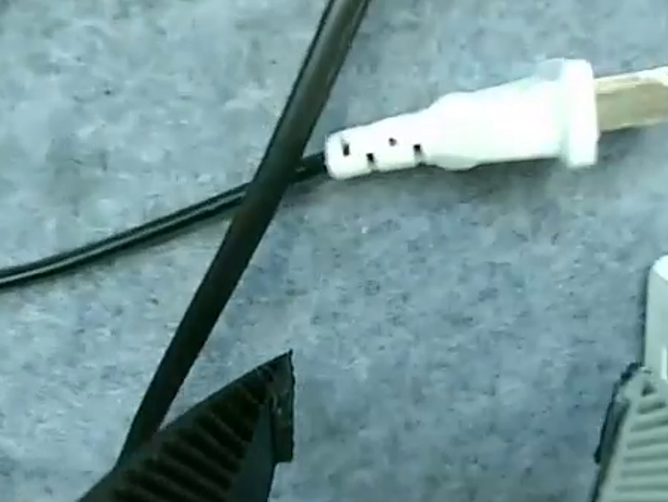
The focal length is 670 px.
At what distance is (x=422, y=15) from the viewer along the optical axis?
0.107 meters

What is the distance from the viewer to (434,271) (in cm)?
12.6

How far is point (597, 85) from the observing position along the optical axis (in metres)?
0.097

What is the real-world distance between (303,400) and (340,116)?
0.059 m

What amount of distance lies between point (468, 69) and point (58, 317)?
0.287 ft

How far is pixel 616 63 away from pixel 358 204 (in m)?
0.048

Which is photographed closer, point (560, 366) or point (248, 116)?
point (248, 116)

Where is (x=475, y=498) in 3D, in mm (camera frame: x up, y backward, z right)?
(-57, -151, 32)

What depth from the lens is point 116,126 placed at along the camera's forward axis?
114 millimetres

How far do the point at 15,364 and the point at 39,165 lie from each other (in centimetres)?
4.3

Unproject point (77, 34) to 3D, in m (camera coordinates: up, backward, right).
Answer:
(0.034, -0.108, -0.040)

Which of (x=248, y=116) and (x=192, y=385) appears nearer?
(x=248, y=116)

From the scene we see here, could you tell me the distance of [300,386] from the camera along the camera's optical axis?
0.449 feet

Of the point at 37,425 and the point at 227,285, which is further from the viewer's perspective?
the point at 37,425

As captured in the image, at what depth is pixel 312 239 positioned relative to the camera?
12.3cm

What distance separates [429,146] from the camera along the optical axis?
102 millimetres

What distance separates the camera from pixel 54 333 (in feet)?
0.425

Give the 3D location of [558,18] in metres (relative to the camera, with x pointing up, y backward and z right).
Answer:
(0.036, -0.108, 0.035)

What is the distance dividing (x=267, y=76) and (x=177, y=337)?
46 millimetres

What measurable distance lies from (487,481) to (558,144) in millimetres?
86

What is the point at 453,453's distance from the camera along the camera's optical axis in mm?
145
